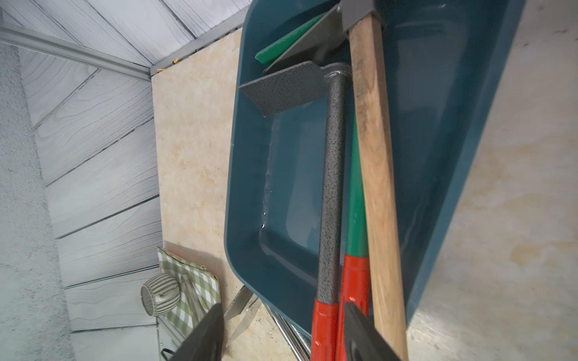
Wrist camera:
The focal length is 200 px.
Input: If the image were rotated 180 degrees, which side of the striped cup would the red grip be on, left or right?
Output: left
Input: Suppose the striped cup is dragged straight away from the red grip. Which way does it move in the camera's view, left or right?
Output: left
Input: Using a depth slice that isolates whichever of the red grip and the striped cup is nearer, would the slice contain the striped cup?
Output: no
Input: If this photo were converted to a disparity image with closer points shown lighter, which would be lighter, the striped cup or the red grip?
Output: the red grip
